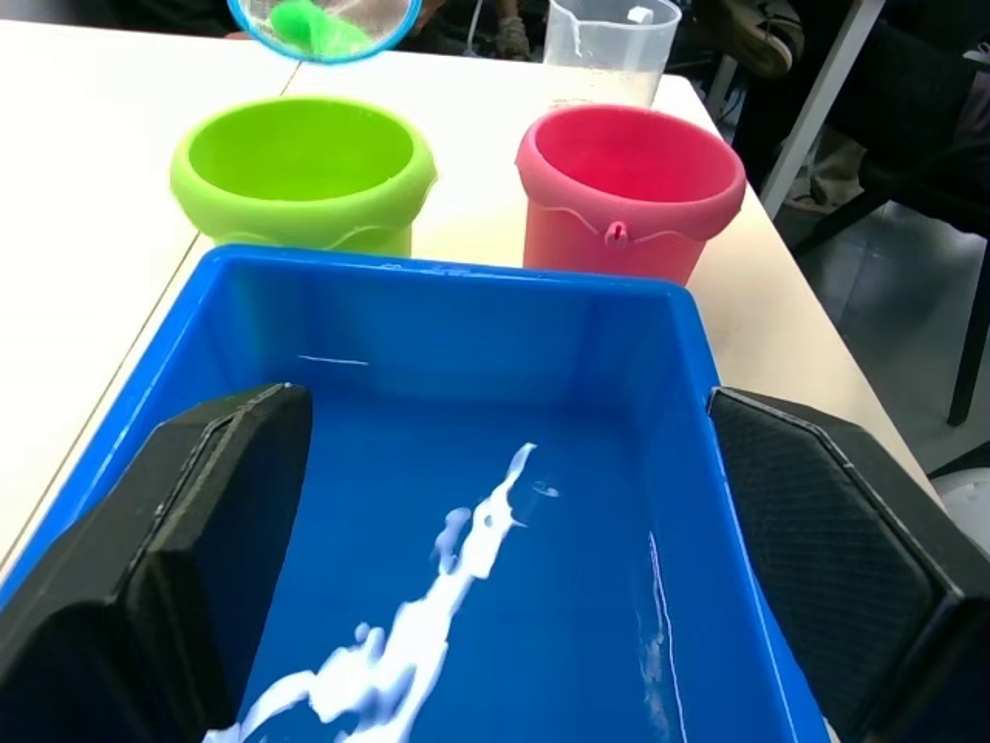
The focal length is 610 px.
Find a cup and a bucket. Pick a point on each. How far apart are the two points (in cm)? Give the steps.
Cup: at (607, 53), depth ~ 43.9 cm
Bucket: at (610, 215), depth ~ 27.9 cm
Gap in the image plane ~ 16.3 cm
Depth gap = 43.9 - 27.9 = 16.0 cm
Total distance = sqrt(gap in the image plane**2 + depth gap**2) = sqrt(16.3**2 + 16.0**2) = 22.8 cm
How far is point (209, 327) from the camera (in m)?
0.231
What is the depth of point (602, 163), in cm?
36.3
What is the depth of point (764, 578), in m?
0.083
